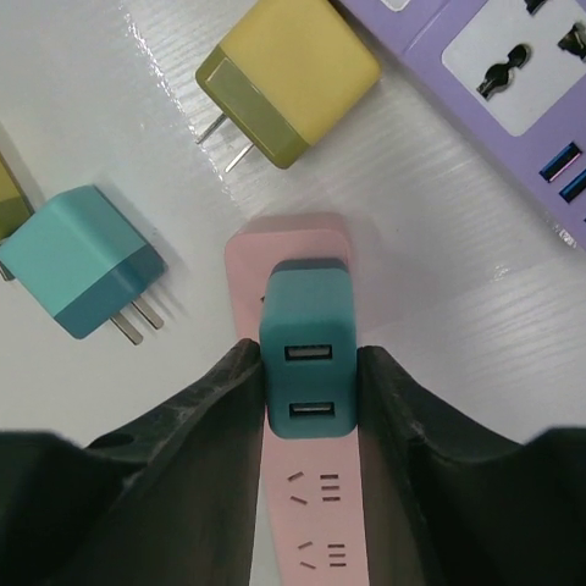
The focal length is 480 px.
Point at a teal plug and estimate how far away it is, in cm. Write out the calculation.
Pixel: (77, 255)
Endpoints: (50, 314), (137, 232)
Apparent span = √((137 − 50)² + (314 − 232)²) = 120 px
True span ≈ 4.5 cm
Depth = focal length × true span / apparent span = 480 × 4.5 / 120 = 18.0 cm
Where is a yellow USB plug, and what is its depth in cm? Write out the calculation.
Pixel: (289, 70)
Endpoints: (224, 36), (325, 132)
Apparent span = √((325 − 224)² + (132 − 36)²) = 139 px
True span ≈ 4.0 cm
Depth = focal length × true span / apparent span = 480 × 4.0 / 139 = 13.8 cm
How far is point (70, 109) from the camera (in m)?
0.176
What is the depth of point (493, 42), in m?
0.131
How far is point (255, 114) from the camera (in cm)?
14.7
